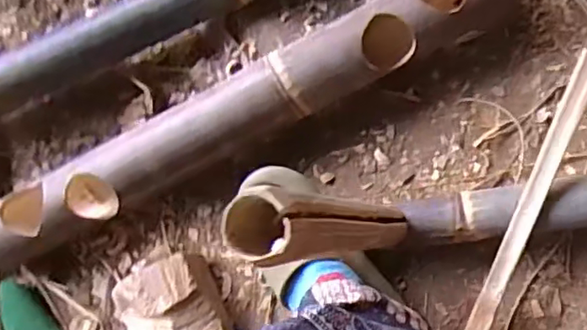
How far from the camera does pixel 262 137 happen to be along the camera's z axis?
2.157ft

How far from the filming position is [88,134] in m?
0.76

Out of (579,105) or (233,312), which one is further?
(233,312)

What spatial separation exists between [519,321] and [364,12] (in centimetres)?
36.5

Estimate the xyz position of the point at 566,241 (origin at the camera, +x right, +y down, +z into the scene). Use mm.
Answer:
(294, 82, 571)

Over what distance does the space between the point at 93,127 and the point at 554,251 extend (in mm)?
564

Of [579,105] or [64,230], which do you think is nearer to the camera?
[579,105]

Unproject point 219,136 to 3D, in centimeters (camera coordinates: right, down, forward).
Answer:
(-7.1, -2.8, 61.7)

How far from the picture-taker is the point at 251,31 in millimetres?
715

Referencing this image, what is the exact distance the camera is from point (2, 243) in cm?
69.8

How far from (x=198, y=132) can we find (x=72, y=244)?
0.810ft

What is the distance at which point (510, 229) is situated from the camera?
536mm

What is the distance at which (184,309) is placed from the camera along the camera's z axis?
63.1 cm

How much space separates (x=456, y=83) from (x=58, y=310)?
0.54 m

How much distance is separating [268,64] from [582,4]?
35.7 cm

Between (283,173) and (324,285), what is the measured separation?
0.12 metres

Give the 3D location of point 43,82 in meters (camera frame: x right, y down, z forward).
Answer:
(-0.290, -0.096, 0.772)

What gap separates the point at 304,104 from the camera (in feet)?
2.05

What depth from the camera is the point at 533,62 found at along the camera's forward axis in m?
0.62

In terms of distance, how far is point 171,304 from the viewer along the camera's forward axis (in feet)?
2.07
